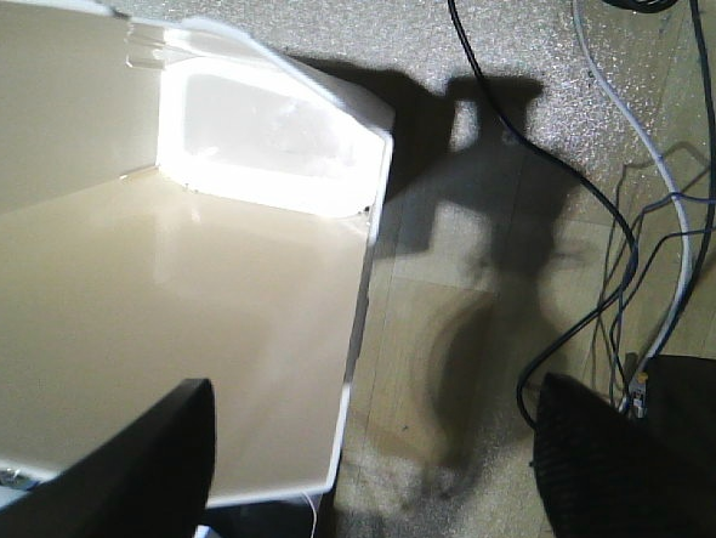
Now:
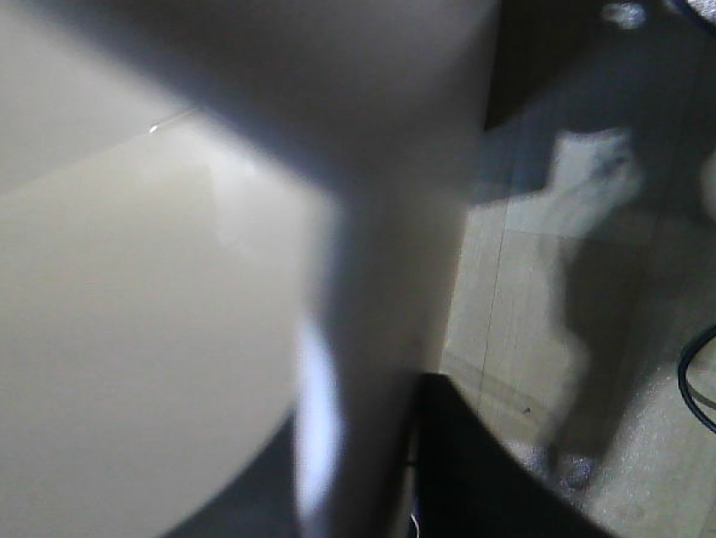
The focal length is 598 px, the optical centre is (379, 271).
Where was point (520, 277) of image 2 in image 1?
[402, 314]
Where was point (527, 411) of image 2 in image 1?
[405, 428]
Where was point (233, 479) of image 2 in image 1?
on the gripper
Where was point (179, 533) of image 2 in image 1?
on the gripper
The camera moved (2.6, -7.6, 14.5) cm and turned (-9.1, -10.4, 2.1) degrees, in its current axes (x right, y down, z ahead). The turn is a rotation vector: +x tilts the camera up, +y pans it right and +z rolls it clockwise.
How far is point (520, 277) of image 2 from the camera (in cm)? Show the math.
In image 1: (402, 314)
Lens distortion: small
Without the rotation = (402, 314) rotated by (9.1, 10.4, -2.1) degrees = (513, 216)
Shift in y = 216 - 277 = -61 px
Pixels from centre = 216 - 271 = -55 px
Depth = (focal length · move down - pixels from centre · move ahead) / shift = (598 · (-7.6) - (-55) · 14.5) / (-61) = (-4544.8 - (-797.5)) / (-61) = -3747.3 / (-61) = 61.4 cm
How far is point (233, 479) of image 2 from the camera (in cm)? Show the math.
In image 1: it moves with the camera, so can't triangulate
Depth ≈ 8.0 cm
